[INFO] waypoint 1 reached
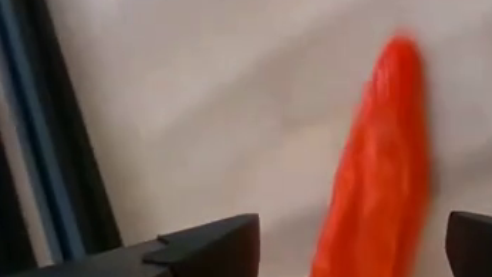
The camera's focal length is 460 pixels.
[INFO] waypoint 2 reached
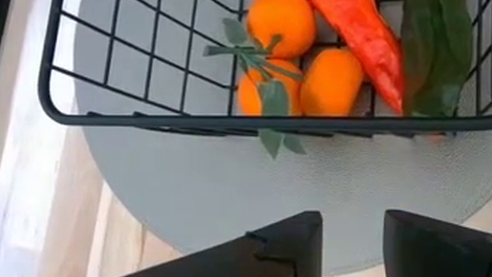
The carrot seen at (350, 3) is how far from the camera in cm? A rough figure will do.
27

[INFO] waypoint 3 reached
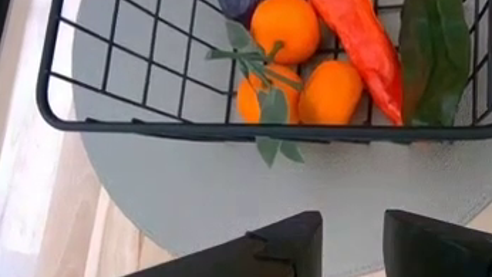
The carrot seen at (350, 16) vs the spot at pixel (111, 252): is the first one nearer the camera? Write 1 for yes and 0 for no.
1

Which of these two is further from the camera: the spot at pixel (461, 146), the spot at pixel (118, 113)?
spot at pixel (118, 113)

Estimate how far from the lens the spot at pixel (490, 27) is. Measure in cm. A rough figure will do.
25

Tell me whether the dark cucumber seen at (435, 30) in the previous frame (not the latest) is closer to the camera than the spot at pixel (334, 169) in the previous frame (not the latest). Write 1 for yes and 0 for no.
1

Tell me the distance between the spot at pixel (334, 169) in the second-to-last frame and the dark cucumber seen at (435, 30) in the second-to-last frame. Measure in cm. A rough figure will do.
11

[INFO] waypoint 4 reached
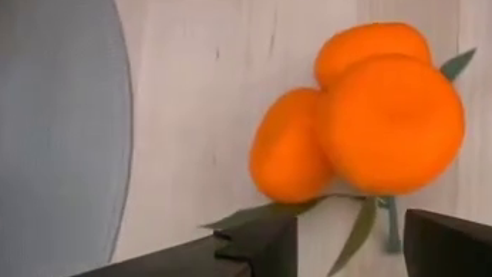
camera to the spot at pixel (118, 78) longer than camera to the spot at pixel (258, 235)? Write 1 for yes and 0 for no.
1

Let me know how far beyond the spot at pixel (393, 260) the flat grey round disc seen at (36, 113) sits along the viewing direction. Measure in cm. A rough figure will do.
3

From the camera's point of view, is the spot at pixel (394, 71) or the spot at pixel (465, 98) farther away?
spot at pixel (465, 98)

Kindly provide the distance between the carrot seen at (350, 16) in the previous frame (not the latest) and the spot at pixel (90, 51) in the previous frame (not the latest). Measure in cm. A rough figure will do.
23

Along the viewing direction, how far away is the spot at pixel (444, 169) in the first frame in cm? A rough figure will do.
14

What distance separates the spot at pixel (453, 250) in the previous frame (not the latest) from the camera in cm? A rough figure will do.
7

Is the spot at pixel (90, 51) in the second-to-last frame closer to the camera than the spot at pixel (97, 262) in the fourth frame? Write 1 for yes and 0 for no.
0

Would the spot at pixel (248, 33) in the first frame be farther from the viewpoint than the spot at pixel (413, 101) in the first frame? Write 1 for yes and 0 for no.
1

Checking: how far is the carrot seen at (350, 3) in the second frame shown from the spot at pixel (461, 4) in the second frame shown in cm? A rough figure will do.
7

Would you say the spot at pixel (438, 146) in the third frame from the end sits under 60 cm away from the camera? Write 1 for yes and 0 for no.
1

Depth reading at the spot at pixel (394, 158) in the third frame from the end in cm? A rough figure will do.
28

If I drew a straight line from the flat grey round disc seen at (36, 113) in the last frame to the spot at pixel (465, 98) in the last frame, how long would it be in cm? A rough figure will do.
19

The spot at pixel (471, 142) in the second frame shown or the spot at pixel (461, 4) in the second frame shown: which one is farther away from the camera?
spot at pixel (471, 142) in the second frame shown

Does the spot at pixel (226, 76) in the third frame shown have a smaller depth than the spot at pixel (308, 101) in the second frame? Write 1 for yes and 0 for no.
0

